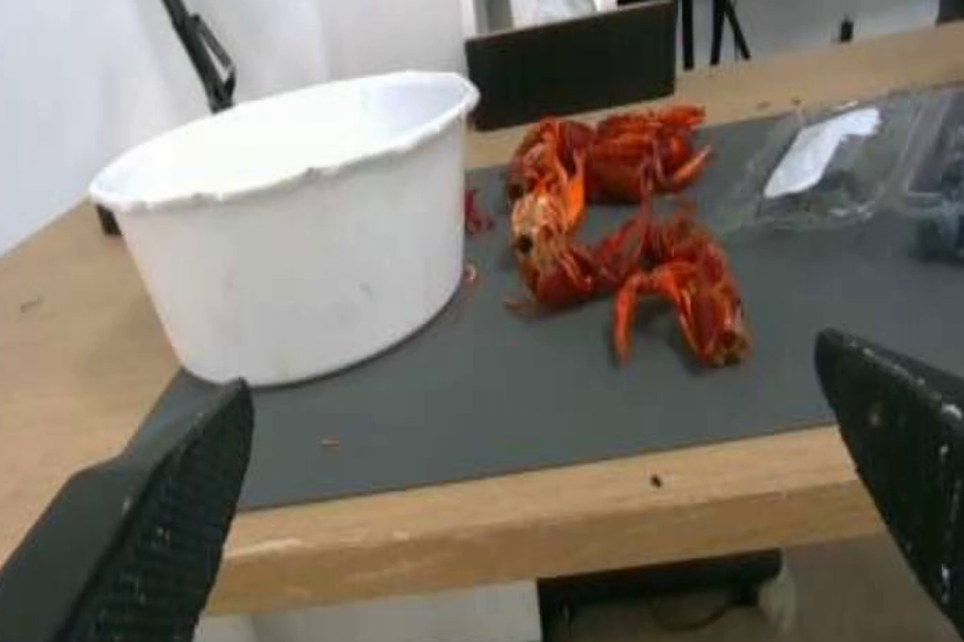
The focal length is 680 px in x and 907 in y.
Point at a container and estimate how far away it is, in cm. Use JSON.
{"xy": [293, 219], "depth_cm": 32.7}
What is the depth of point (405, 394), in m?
0.345
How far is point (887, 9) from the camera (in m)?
2.752
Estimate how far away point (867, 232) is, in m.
0.400
